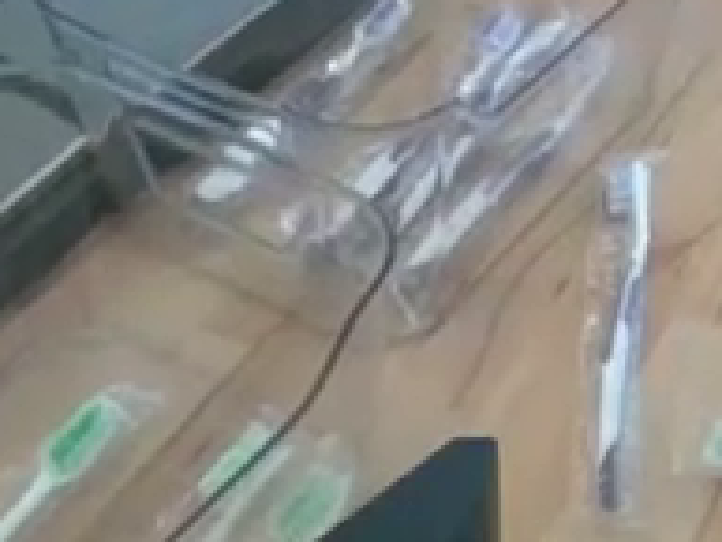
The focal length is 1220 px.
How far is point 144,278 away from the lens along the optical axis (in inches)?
19.43

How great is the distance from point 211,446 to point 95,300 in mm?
93

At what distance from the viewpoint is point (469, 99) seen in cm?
56.1

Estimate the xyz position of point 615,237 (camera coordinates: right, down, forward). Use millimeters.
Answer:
(106, -14, 495)

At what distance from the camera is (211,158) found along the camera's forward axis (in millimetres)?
539

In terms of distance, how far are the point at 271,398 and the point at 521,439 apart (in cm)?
9.0

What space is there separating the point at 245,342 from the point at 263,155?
10.1 cm

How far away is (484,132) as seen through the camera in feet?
1.781

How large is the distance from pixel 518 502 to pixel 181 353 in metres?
0.140

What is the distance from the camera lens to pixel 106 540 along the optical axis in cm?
39.8

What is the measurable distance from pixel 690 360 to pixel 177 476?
18.6 cm

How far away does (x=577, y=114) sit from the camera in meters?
0.558

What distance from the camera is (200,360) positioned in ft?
1.504

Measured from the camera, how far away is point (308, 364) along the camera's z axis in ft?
1.488

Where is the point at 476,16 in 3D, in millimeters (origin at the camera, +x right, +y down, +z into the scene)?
(61, -131, 627)

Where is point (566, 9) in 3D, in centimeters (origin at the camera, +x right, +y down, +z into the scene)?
(10.9, -13.8, 63.1)

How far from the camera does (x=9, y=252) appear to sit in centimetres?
49.1

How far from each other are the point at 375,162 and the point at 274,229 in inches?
2.21
